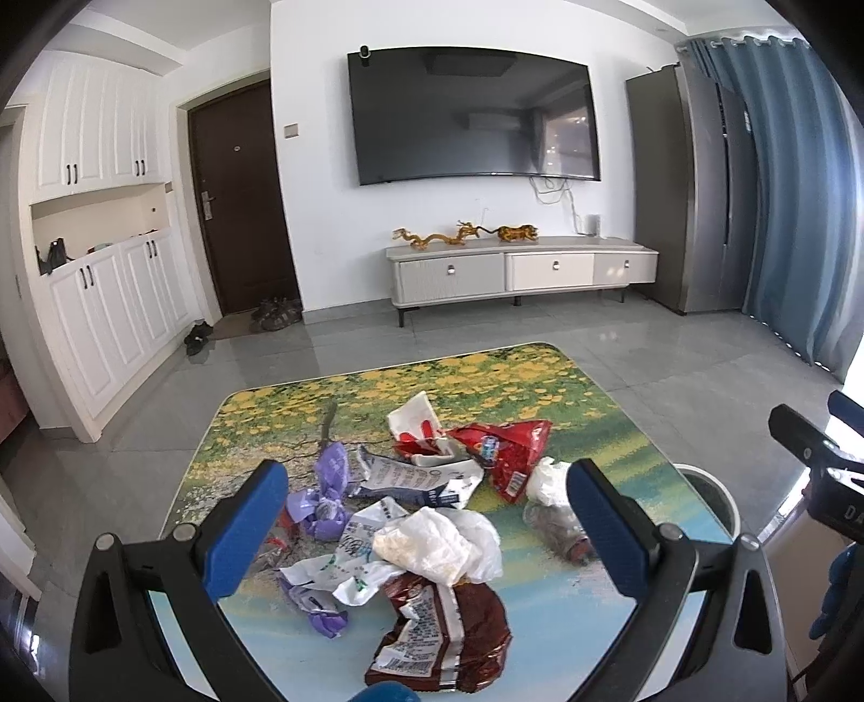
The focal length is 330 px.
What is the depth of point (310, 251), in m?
1.89
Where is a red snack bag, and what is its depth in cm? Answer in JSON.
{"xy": [511, 449], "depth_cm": 29.8}
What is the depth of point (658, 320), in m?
1.71
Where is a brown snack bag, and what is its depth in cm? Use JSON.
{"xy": [448, 639], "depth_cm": 17.4}
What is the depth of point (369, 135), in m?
1.53
